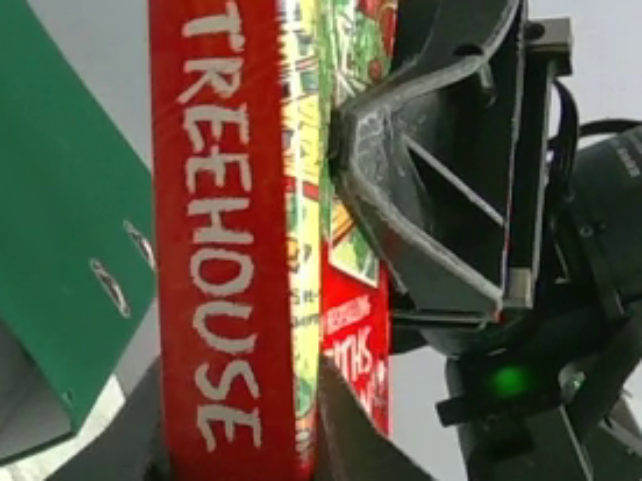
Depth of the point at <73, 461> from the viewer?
9.6 centimeters
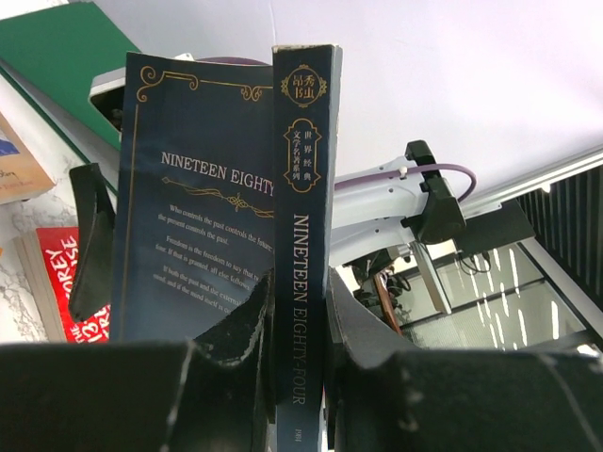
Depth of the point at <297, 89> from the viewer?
9.0 centimeters
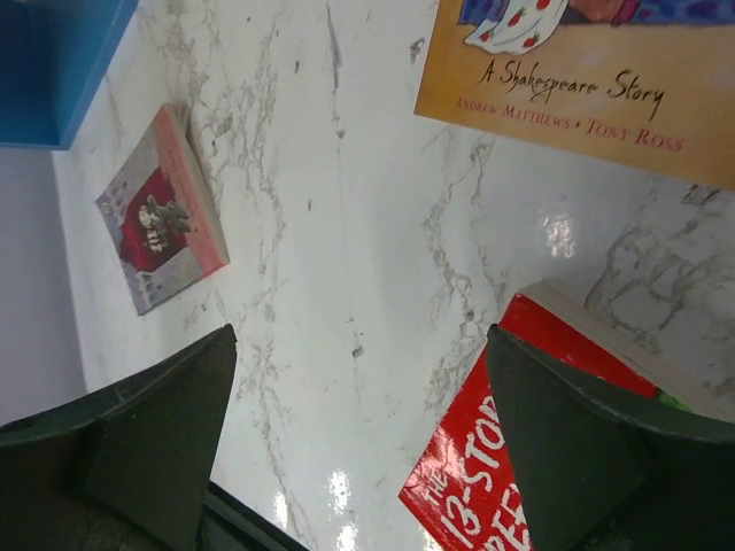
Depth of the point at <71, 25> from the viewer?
46.8 centimeters
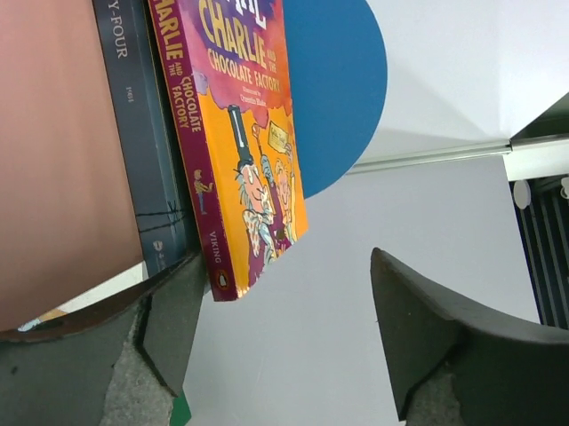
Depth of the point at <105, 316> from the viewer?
7.9 centimeters
